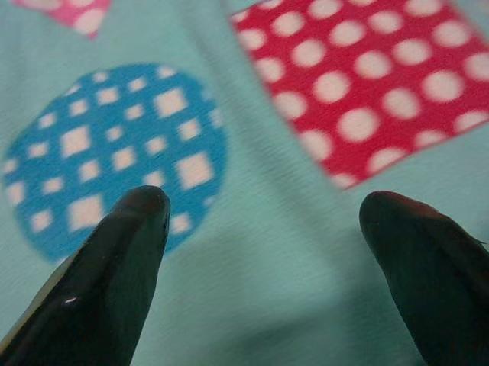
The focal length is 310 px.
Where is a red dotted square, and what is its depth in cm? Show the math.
Pixel: (367, 85)
Endpoints: (278, 107), (462, 18)
Apparent size = √((462 − 278)² + (107 − 18)²) = 204 px
Physical size ≈ 9.6 cm
Depth = focal length × physical size ÷ apparent size = 310 × 9.6 ÷ 204 = 14.6 cm
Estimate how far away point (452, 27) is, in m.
0.14
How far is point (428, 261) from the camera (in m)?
0.07
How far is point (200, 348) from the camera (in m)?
0.11
